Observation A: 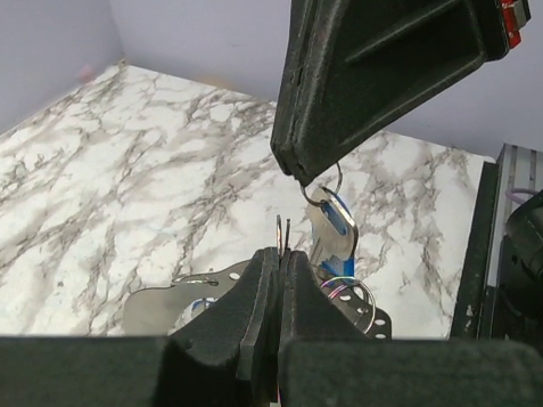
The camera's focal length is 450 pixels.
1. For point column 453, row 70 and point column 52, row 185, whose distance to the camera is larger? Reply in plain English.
I think point column 52, row 185.
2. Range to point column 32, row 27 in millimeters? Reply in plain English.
Estimated at 730 millimetres.
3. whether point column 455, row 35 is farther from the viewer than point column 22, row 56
No.
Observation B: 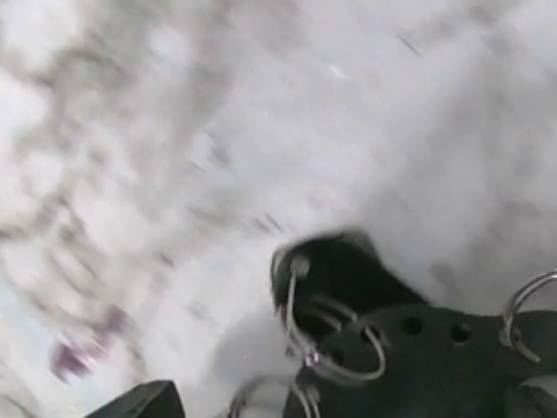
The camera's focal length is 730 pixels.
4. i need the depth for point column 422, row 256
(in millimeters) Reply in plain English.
Somewhere near 148 millimetres.
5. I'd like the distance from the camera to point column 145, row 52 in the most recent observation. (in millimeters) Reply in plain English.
Looks like 166 millimetres.
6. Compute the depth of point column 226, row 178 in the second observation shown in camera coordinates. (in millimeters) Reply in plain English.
Its depth is about 161 millimetres.
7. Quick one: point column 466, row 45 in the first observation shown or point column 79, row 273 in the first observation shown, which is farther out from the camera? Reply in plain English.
I'd go with point column 79, row 273 in the first observation shown.
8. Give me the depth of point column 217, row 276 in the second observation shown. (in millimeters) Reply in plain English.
It's about 164 millimetres away.
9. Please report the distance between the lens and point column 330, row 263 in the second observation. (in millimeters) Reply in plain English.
It's about 153 millimetres away.
